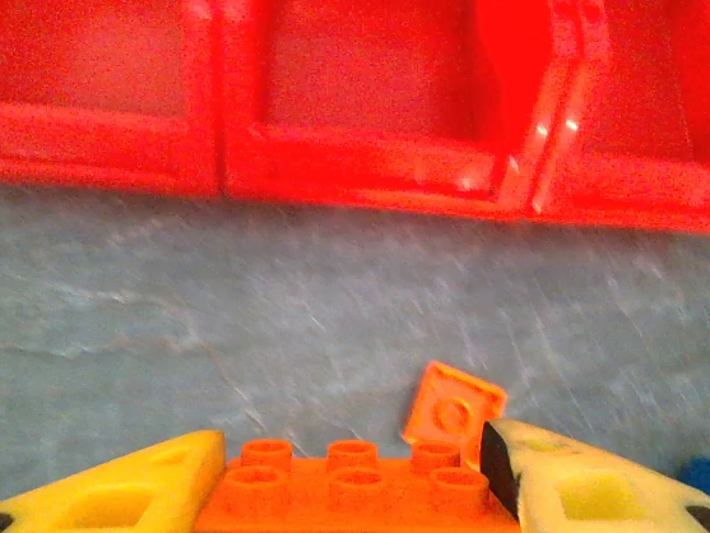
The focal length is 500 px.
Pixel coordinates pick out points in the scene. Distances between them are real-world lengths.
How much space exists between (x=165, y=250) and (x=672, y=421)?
0.23m

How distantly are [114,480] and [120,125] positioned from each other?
13.9 centimetres

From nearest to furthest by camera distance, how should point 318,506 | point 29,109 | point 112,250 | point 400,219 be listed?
point 318,506, point 29,109, point 112,250, point 400,219

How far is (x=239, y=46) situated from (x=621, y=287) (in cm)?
19.5

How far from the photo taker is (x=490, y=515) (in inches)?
2.84

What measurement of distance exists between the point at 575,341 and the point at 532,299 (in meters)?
0.03

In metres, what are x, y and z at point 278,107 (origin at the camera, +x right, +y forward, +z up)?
(-0.036, 0.233, 0.074)

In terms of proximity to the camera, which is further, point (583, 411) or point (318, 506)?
point (583, 411)

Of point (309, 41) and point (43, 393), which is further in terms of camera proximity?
point (309, 41)

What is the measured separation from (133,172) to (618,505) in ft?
0.58

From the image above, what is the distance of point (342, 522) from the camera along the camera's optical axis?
0.07 m

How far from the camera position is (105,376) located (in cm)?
19.2

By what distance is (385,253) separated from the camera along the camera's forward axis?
0.728ft

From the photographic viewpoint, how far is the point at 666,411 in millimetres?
218

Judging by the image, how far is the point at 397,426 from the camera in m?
0.20

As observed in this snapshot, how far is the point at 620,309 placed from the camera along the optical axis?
230mm

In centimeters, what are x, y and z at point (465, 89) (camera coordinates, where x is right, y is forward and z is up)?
(5.5, 24.6, 8.7)

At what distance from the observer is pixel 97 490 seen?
71 mm

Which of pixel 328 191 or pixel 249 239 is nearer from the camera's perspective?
pixel 328 191

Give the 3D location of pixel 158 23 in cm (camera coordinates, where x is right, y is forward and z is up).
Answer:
(-9.4, 23.7, 11.6)

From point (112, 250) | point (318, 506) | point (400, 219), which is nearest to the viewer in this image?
point (318, 506)

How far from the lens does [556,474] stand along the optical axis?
0.230 ft

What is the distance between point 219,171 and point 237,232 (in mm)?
38
